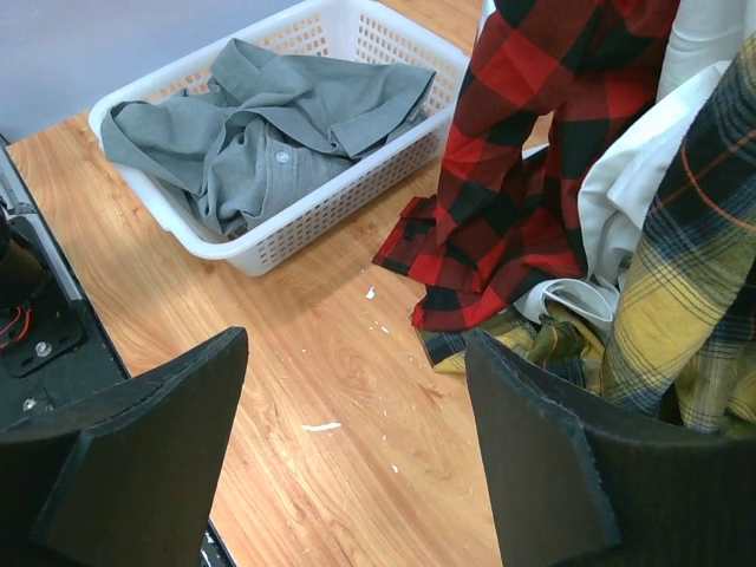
Pushing it toward the image centre, which direction does the plaid shirt at (497, 233) go: right or left?
A) left
B) right
A
A hand reaching in from which edge of the photo is less likely to knock the plaid shirt at (497, 233), right or left?
A) left
B) right
A
